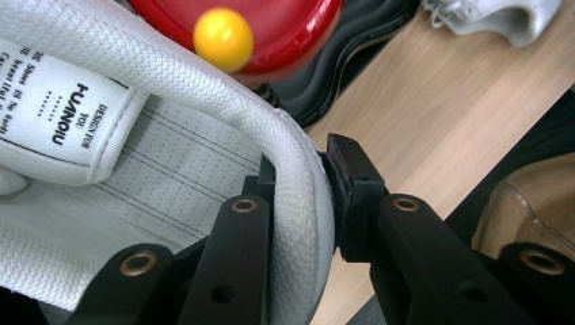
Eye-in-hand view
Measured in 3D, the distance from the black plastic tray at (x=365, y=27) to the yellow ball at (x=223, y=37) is 29 centimeters.
